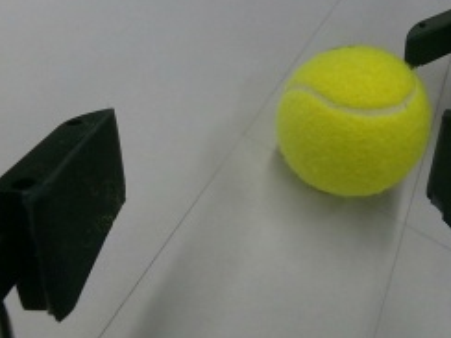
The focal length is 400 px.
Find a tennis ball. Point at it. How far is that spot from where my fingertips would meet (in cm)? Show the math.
Where the fingertips would meet: pixel (269, 150), depth ~ 10.8 cm
Tennis ball: pixel (353, 115), depth ~ 15.1 cm
Ahead = object depth - fingertip depth = 15.1 - 10.8 = 4.3 cm
Right of the fingertips ~ 3.4 cm
Down from the fingertips ~ -1.5 cm
Total distance = sqrt(ahead**2 + right**2 + down**2) = sqrt(4.3**2 + 3.4**2 + (-1.5)**2) = 5.7 cm
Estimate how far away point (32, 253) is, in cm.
7.1
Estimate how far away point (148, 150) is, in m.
0.187
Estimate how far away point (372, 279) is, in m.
0.177
